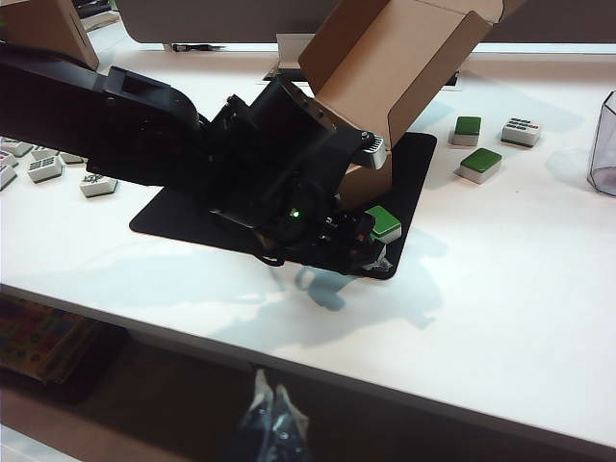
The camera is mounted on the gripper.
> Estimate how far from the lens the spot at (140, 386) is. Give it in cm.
about 127.3 cm
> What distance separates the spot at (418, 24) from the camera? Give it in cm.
about 58.5 cm
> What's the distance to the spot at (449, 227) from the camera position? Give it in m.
about 0.513 m
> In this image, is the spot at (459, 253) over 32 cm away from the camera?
yep
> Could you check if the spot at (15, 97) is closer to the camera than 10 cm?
nope
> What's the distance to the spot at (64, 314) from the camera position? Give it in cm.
about 123.6 cm
